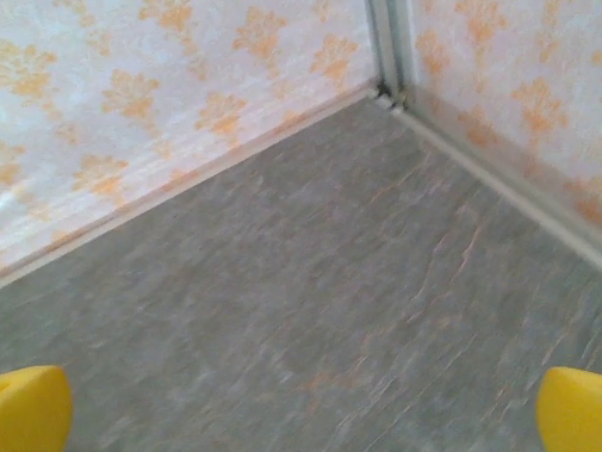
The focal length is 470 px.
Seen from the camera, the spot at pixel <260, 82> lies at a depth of 0.50 metres.
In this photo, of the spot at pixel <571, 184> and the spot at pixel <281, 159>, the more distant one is the spot at pixel <281, 159>.
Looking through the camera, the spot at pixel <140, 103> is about 0.46 metres away.
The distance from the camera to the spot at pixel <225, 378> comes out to 0.33 metres.
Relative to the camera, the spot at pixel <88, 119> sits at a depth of 0.44 metres.
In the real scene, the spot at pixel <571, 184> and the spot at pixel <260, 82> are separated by 0.32 metres, point to point.
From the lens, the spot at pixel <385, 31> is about 0.51 metres away.
